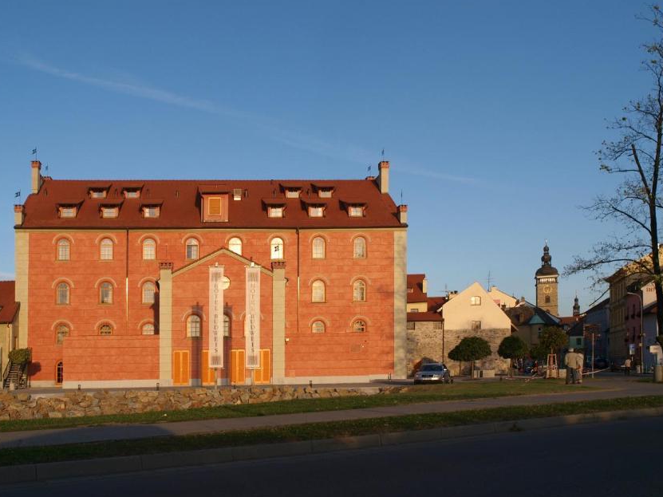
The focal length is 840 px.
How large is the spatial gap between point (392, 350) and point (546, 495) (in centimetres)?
4949

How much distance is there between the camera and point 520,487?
1106 cm

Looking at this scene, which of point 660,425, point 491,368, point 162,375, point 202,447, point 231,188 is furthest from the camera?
point 491,368

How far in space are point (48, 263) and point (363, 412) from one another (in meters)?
42.4

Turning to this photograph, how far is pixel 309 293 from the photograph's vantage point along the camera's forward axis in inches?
2386

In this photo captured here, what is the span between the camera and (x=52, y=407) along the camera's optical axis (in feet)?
104

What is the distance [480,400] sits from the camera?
2558cm

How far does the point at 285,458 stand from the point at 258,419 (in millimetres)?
6246

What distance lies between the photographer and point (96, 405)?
32564 millimetres

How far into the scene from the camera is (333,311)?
198 ft

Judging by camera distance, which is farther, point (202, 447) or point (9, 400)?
point (9, 400)

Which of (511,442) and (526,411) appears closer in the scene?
(511,442)

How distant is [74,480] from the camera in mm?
12551

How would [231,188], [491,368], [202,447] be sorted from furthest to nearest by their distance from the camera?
[491,368] → [231,188] → [202,447]

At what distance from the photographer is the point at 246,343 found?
49.2 metres

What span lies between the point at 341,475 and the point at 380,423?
237 inches

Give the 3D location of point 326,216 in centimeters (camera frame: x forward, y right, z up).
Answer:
(6245, -36, 237)

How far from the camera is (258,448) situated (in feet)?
48.6

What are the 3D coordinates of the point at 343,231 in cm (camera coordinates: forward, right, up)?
(6139, 87, 122)

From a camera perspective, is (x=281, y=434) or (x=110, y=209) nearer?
(x=281, y=434)

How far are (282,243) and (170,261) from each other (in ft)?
26.6

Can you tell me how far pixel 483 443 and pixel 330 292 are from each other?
44.5m

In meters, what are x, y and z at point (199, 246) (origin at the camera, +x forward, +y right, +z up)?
(60.96, -9.58, 0.12)
